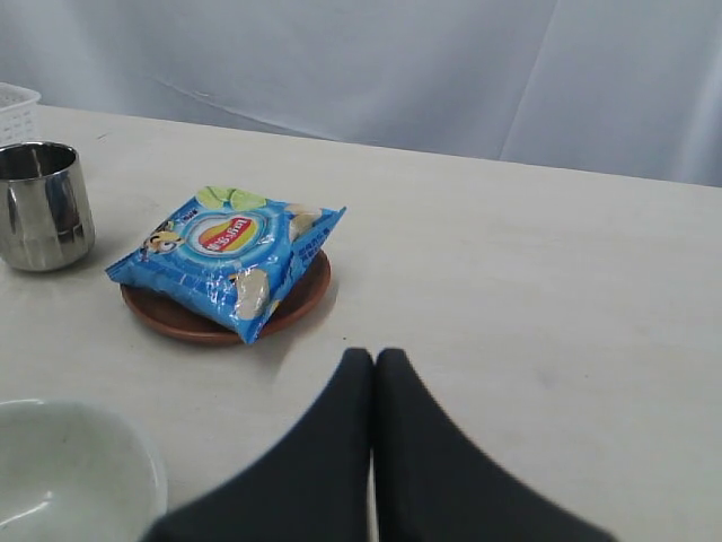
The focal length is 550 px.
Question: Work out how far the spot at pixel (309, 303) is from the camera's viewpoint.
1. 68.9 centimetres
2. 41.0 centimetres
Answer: 2. 41.0 centimetres

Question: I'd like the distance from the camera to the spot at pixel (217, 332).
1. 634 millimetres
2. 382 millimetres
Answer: 2. 382 millimetres

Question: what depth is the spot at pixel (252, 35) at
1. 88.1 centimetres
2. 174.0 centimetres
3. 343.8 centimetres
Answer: 1. 88.1 centimetres

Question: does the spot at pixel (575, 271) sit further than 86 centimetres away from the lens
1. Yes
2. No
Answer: 2. No

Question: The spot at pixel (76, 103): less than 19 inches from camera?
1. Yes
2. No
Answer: 2. No

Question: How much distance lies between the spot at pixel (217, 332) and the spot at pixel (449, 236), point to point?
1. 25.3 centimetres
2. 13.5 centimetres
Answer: 1. 25.3 centimetres

